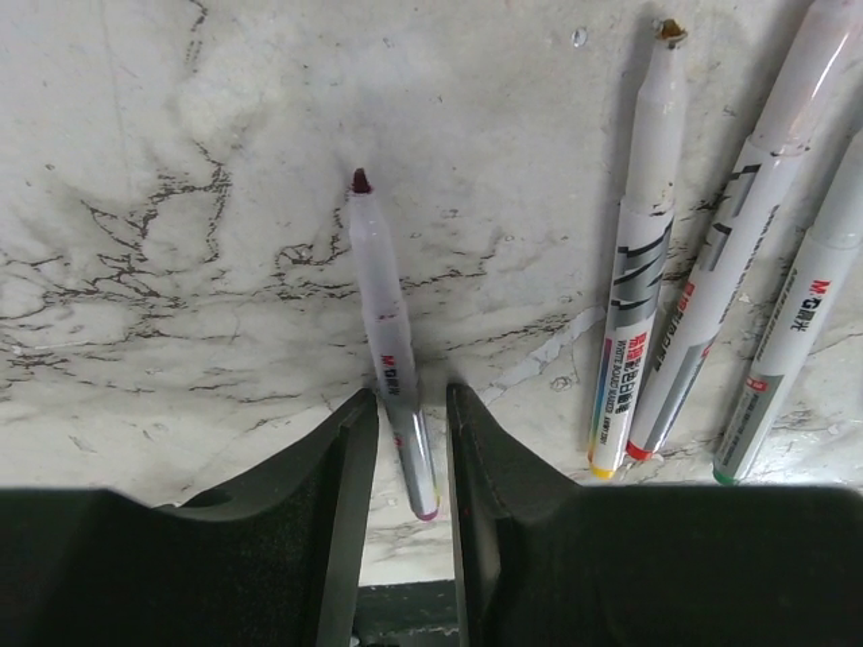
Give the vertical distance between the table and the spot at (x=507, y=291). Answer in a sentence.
It's 0 millimetres up.
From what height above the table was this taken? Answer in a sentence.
The camera is at 90 millimetres.
